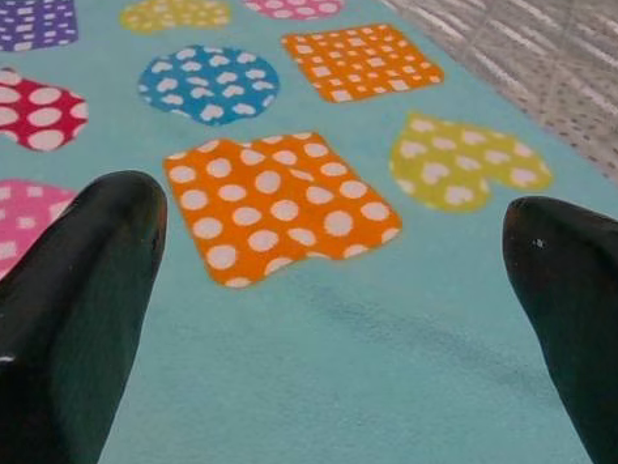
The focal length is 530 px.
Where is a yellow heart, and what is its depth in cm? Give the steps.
Position in the image: (444, 162)
Edge pixels: (392, 153), (547, 186)
Size in the image = √((547 − 392)² + (186 − 153)²) = 158 px
Physical size ≈ 12.0 cm
Depth = focal length × physical size / size in the image = 530 × 12.0 / 158 = 40.3 cm
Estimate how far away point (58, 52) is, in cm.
52.6
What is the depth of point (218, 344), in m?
0.284
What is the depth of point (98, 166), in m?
0.393
